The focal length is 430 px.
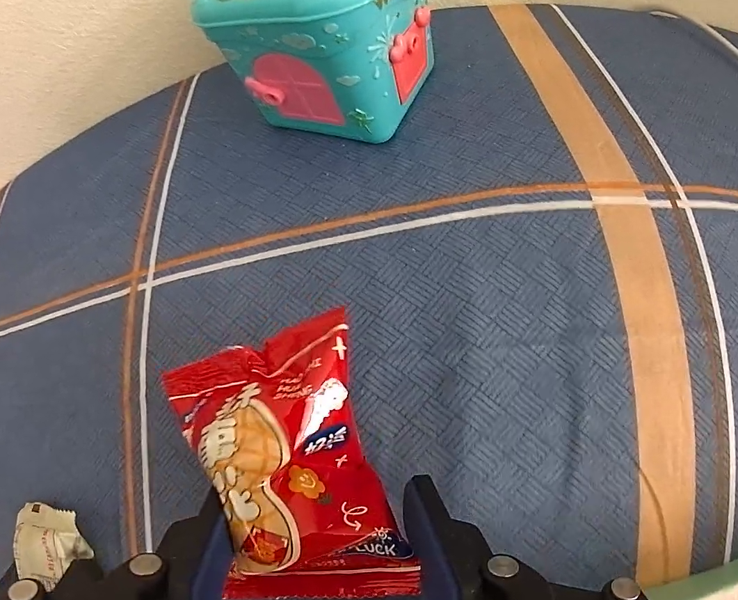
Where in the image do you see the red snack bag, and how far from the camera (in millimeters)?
[286, 466], 93 millimeters

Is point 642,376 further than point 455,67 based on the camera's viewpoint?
No

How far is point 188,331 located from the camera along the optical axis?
16.5 cm

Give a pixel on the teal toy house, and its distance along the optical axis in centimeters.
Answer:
(318, 66), 14.3 centimeters

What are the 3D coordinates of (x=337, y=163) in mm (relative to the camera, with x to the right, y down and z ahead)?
(-13, -61, 184)

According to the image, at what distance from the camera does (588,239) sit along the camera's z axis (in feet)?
0.48

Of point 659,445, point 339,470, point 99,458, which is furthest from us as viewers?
point 99,458

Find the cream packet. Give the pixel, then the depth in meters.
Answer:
[46,541], 0.129 meters

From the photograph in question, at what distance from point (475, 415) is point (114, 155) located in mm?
255

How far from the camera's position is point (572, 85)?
0.18 meters

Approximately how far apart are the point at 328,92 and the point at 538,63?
0.380 ft

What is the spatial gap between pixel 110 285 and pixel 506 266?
0.595 ft

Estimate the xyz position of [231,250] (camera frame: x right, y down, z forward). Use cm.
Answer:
(-5.8, -2.2, 17.6)

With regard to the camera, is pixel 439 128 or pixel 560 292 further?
pixel 439 128

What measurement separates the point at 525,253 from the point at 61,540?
0.749 ft

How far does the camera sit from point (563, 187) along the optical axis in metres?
0.15

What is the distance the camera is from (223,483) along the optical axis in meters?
0.09

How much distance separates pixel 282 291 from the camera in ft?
0.54

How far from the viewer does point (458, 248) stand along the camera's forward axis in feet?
0.51

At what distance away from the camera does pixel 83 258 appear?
200 mm
